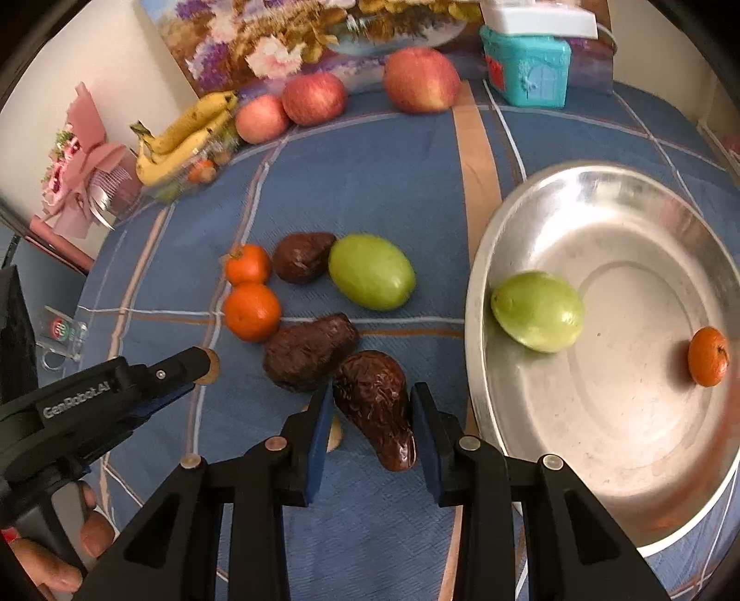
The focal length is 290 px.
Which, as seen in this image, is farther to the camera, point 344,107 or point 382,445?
point 344,107

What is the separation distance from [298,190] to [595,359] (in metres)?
0.256

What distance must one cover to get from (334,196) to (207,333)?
0.152 meters

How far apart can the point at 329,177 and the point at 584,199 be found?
19.9 cm

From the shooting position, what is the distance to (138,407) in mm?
89

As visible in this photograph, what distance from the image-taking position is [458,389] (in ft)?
0.453

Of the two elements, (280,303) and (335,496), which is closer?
(335,496)

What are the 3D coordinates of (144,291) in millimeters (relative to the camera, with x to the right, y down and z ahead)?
(-282, -32, 275)

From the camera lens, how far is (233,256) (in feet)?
0.610

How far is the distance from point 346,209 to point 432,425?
6.59 inches

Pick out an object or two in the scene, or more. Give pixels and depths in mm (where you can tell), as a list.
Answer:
- larger dark fruit (310, 352): 146 mm
- small tangerine (707, 356)
- metal bowl (601, 222): 134 mm
- green fruit (371, 272): 144 mm
- teal box (525, 69)
- wrinkled brown date-like fruit (377, 407): 111 mm

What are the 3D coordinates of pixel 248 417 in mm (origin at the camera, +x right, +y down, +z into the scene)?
(-81, 67, 170)

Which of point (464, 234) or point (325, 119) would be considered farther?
point (325, 119)

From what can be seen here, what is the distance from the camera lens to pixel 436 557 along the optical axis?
107 millimetres

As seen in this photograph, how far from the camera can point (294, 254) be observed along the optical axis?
173 mm

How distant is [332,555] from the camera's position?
12.2cm

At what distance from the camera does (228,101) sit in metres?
0.243

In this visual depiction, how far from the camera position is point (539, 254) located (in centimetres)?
14.2
